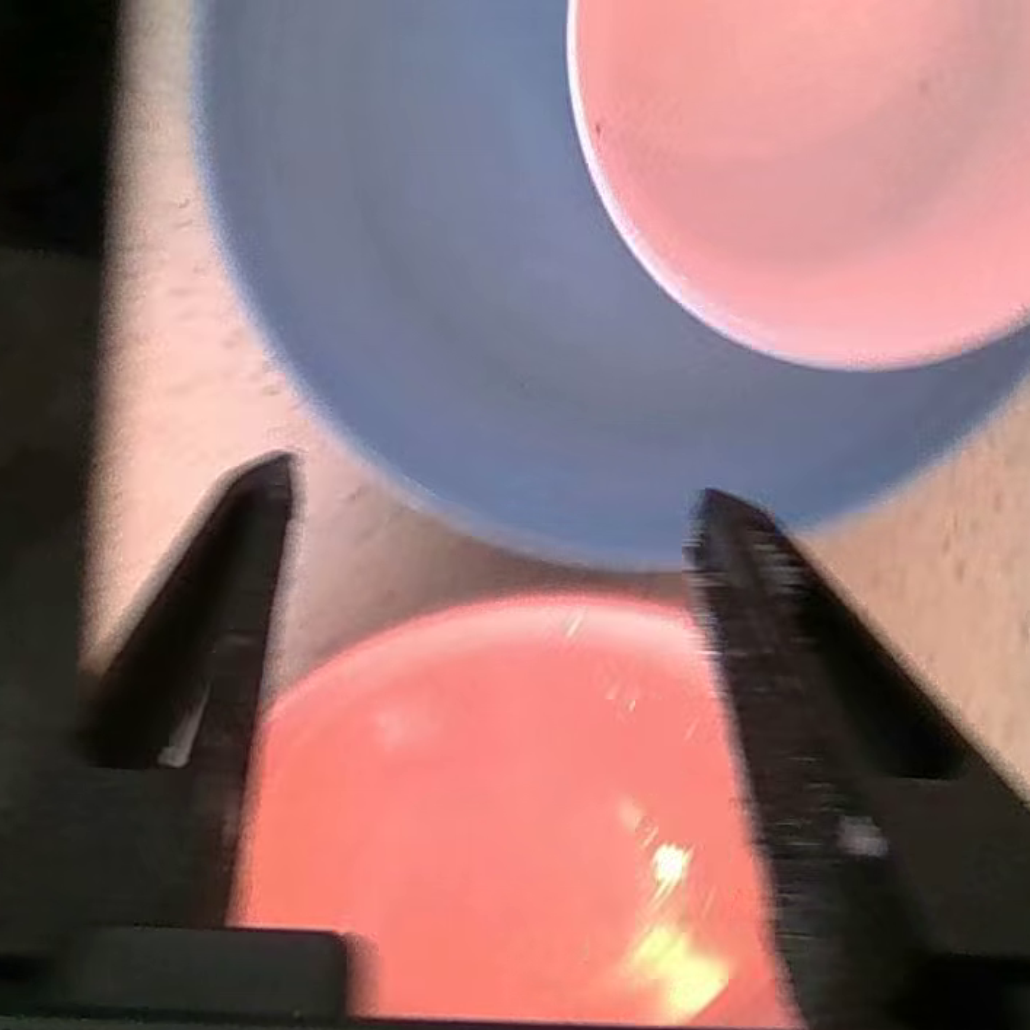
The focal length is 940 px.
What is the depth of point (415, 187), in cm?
22.1
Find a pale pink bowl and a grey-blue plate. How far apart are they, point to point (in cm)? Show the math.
Pale pink bowl: at (877, 162), depth ≈ 21.6 cm
Grey-blue plate: at (482, 340), depth ≈ 22.9 cm
Offset in the image plane ≈ 9.9 cm
Depth offset = 22.9 − 21.6 = 1.3 cm
Total distance = √(offset in the image plane² + depth offset²) = √(9.9² + 1.3²) = 10.0 cm
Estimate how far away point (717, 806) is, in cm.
27.9
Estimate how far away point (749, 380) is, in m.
0.231
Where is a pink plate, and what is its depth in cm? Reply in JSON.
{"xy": [496, 818], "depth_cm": 27.4}
